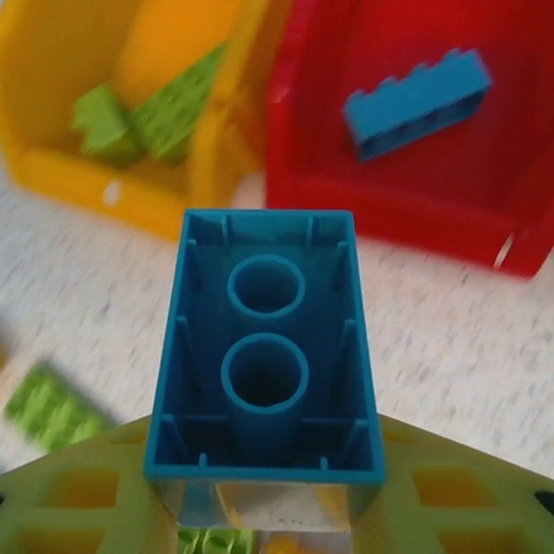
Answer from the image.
[request] In a mirror-image copy of the picture, is the single blue brick at x=416, y=102 farther right than the blue block at x=267, y=366?
[A] no
[B] yes
[reply] A
[request] If the blue block at x=267, y=366 were packed so it is in the same image column as the single blue brick at x=416, y=102, would that mean pushing it right?
[A] yes
[B] no
[reply] A
[request] After turning the picture upside down, would the blue block at x=267, y=366 end up nearer the bottom edge than the single blue brick at x=416, y=102?
[A] yes
[B] no
[reply] B
